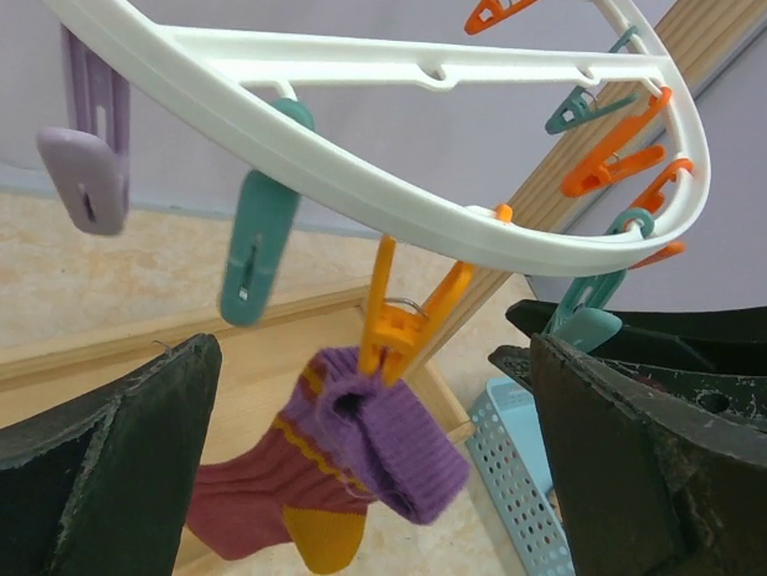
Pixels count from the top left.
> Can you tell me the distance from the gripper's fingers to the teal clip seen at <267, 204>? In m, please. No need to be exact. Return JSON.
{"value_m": 0.05}
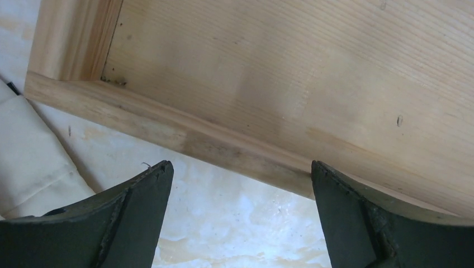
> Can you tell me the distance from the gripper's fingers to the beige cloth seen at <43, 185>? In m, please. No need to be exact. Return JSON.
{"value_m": 0.16}
